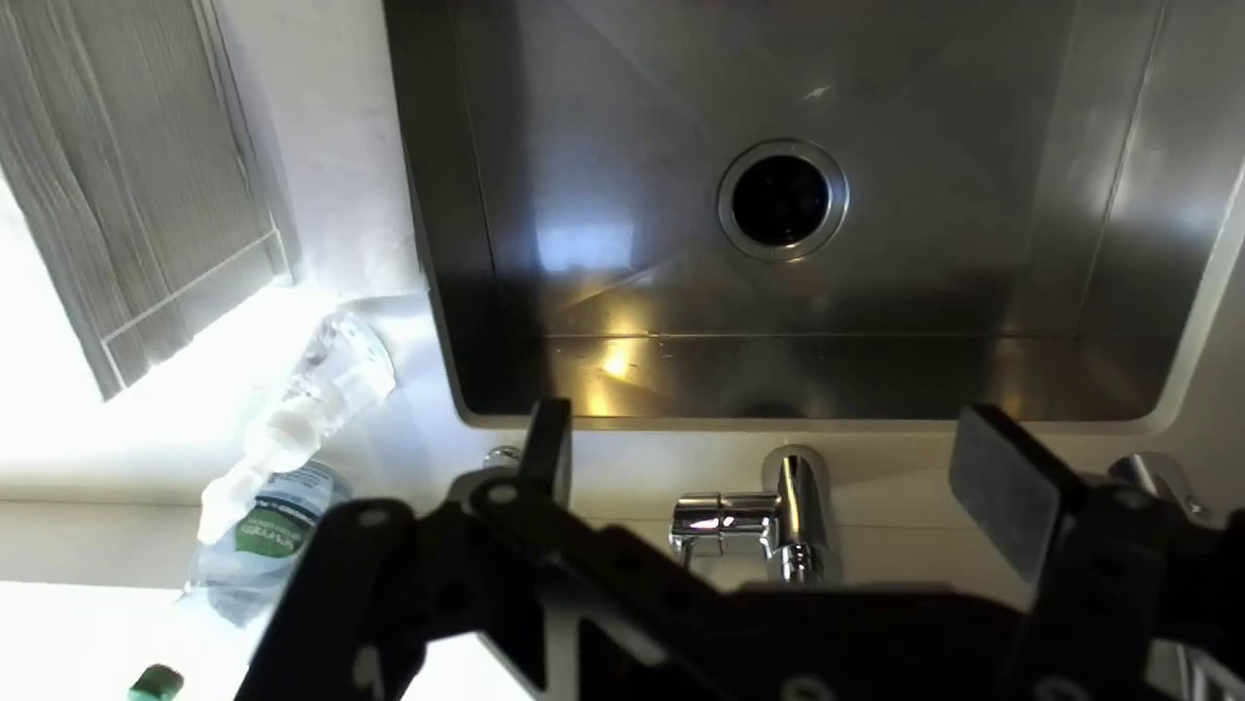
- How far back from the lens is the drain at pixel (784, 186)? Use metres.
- about 0.657 metres
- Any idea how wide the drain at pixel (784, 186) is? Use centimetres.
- about 11.6 centimetres
